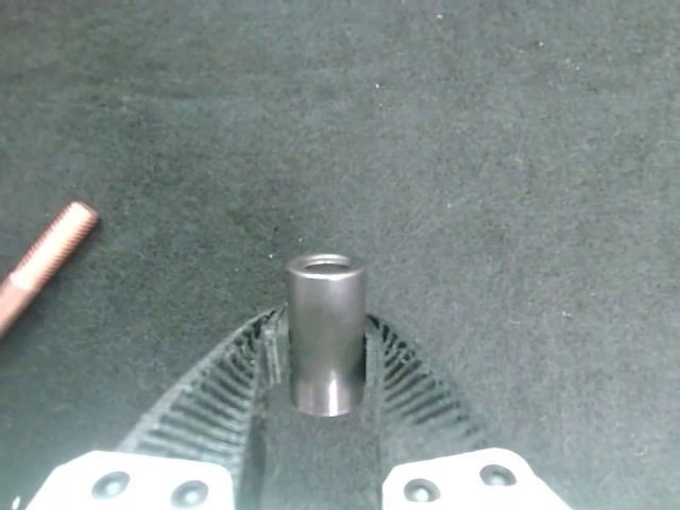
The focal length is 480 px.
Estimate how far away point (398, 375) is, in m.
0.102
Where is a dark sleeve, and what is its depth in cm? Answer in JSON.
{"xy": [327, 287], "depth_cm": 10.7}
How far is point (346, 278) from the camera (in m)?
0.108
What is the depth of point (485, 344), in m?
0.154
